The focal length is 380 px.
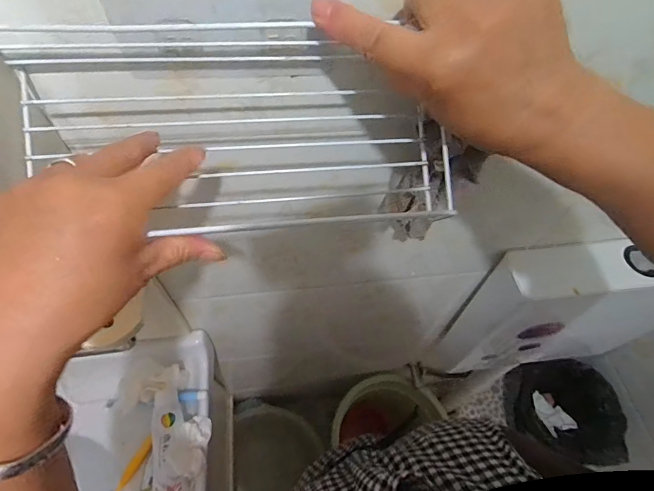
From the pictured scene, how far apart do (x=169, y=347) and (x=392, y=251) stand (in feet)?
1.324

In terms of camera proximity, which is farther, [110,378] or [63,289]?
[110,378]

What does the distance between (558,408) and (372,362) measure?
64.8 cm

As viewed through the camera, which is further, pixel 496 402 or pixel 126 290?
pixel 496 402

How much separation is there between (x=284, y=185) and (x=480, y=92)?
0.229m

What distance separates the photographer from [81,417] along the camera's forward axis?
607mm

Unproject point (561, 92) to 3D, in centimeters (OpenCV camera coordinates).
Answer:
(12.4, -8.0, 19.8)

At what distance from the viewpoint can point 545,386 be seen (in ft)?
3.955

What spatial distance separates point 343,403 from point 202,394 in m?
0.499

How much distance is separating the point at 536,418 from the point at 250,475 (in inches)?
33.89

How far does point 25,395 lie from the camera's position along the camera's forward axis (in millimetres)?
165

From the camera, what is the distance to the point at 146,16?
230mm

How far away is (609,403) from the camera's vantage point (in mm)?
1107

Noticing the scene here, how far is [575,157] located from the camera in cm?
21.2

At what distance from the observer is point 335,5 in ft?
0.703

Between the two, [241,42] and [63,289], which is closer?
[63,289]

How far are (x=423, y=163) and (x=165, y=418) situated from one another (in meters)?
0.548

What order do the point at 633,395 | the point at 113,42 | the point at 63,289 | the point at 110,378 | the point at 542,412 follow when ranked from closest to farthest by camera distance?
the point at 63,289
the point at 113,42
the point at 110,378
the point at 633,395
the point at 542,412

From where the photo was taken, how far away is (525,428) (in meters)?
1.141

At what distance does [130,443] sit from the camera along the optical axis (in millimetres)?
641

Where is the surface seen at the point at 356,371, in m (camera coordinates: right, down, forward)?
(0.084, 0.361, 1.079)

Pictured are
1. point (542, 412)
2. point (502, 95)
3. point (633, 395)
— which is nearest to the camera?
point (502, 95)

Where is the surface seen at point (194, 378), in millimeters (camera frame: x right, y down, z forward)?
(-230, 232, 656)
